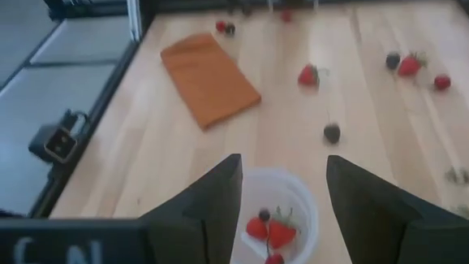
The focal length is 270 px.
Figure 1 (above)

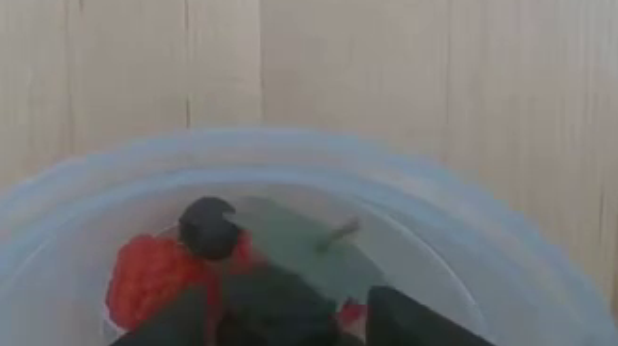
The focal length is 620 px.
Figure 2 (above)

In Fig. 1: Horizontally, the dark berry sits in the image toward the right.
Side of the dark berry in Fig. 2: left.
